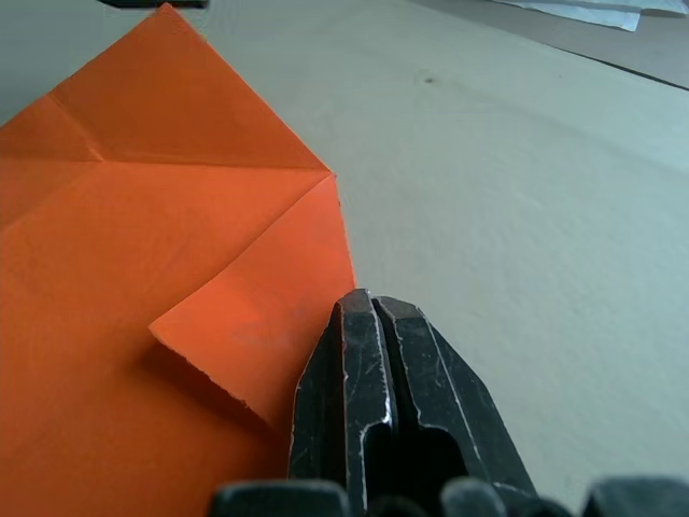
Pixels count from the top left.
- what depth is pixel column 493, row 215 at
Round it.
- 13 centimeters
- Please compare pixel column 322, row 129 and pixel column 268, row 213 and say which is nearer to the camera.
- Pixel column 268, row 213
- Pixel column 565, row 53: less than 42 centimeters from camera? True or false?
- True
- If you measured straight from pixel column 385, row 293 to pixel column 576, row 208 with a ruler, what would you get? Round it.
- 7 centimeters
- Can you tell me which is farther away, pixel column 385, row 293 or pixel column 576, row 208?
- Pixel column 576, row 208
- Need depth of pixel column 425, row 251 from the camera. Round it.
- 12 centimeters
